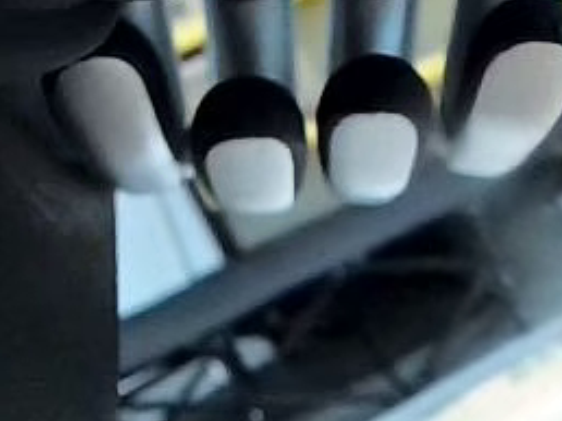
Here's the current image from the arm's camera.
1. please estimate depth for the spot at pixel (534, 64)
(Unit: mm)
Its depth is about 92 mm.
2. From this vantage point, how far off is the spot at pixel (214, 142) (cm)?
That's 10.9 cm.
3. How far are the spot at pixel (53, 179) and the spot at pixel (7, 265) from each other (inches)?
About 0.8 in.
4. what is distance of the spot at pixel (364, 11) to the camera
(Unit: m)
About 0.109 m.
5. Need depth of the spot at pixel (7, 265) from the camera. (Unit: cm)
Depth: 8.7 cm.
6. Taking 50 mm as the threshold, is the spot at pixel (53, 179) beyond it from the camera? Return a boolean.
True
